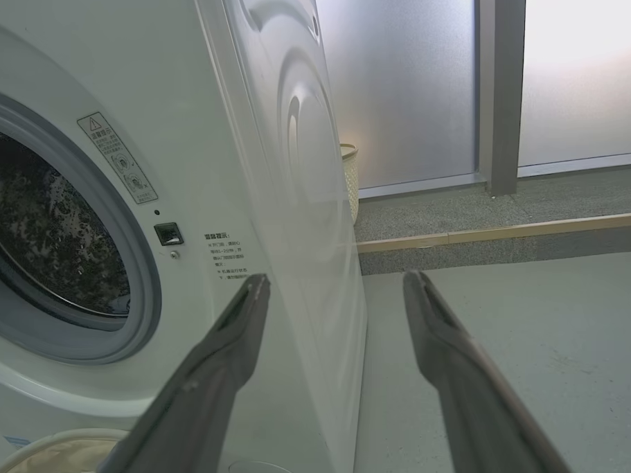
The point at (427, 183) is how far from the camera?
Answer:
47.7 inches.
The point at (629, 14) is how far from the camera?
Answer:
35.4 inches.
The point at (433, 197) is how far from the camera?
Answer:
46.8 inches.
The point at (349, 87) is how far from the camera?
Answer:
45.9 inches.
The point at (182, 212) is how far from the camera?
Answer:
11.8 inches.
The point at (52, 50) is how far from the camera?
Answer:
10.0 inches.
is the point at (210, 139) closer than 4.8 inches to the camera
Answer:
No.
